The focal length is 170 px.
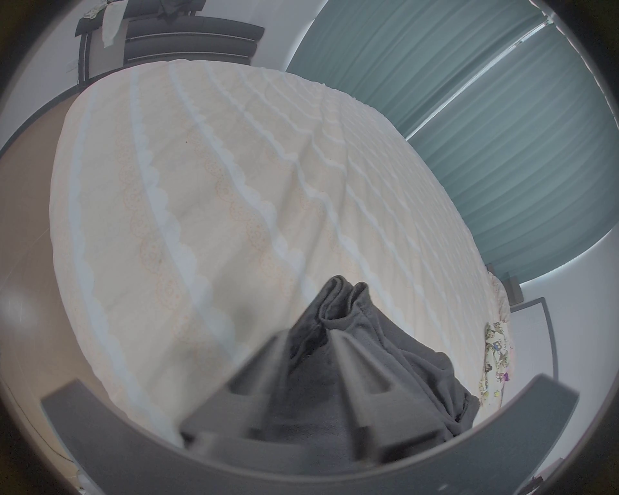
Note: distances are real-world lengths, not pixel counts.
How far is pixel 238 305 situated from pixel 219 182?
0.112 metres

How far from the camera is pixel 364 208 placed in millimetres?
245

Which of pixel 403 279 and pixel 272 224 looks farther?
pixel 403 279

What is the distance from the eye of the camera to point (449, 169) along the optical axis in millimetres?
1067

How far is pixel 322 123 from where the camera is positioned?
313mm

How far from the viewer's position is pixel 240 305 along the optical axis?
0.112m

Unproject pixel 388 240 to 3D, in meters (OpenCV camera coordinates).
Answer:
(0.125, -0.010, 0.246)

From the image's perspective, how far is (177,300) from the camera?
91 mm

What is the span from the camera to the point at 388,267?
21.9 centimetres

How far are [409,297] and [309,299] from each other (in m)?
0.168

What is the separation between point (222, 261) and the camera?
11.7 cm

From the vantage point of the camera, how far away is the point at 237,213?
13.8 centimetres

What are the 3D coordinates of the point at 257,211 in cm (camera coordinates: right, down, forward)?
(-4.7, -3.3, 14.8)

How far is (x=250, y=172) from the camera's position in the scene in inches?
6.44

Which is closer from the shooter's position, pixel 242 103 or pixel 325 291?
pixel 325 291

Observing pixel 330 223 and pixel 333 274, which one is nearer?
pixel 333 274

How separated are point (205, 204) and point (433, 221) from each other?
1.794ft

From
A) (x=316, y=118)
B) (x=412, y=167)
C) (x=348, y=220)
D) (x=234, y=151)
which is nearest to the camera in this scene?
(x=234, y=151)

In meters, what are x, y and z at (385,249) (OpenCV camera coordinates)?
(0.112, 0.003, 0.232)

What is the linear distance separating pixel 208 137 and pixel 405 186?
458mm

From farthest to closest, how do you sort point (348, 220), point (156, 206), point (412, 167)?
point (412, 167) > point (348, 220) > point (156, 206)

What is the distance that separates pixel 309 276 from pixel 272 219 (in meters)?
0.063
